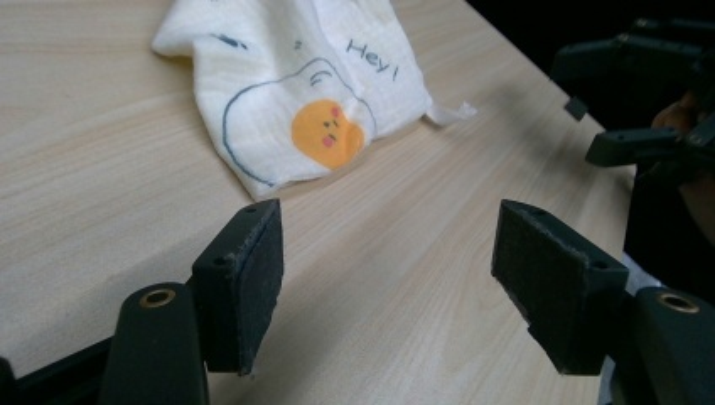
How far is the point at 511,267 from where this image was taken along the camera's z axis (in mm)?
92

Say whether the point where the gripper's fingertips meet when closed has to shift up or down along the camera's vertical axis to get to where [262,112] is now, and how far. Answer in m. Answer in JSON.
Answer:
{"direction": "up", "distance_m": 0.047}

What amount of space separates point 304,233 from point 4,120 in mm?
107

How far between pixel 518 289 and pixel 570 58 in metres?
0.235

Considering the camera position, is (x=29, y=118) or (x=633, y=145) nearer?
(x=29, y=118)

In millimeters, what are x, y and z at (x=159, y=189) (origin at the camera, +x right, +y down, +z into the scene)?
(-72, -5, 132)

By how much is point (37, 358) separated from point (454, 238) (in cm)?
16.4

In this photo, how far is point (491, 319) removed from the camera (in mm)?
170

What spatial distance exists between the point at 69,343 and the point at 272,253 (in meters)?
0.062

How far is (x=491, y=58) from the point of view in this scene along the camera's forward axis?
0.352m

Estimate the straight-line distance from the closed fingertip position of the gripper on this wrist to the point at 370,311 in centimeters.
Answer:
4.6

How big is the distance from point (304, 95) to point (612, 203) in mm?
273

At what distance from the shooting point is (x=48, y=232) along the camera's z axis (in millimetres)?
109

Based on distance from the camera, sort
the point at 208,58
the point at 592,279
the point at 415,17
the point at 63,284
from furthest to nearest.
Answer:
1. the point at 415,17
2. the point at 208,58
3. the point at 63,284
4. the point at 592,279

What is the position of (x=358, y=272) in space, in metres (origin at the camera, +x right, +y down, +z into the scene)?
(0.000, 0.029, 0.151)

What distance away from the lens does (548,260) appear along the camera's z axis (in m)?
0.078

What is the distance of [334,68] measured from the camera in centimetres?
17.9

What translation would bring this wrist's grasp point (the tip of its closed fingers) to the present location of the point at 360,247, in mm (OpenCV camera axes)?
(-9, 12, 45)

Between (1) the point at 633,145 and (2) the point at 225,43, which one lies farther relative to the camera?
(1) the point at 633,145

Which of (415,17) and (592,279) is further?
(415,17)

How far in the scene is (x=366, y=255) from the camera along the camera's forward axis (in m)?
0.157

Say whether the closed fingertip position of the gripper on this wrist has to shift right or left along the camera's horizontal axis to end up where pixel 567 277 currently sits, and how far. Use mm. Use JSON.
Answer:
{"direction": "right", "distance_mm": 32}

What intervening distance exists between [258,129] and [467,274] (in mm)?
119

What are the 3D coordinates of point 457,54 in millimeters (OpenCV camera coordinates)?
(88, -130, 320)

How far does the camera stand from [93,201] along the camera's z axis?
0.119 m

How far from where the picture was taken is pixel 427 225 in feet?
0.606

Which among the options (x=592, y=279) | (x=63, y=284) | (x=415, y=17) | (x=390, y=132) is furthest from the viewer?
(x=415, y=17)
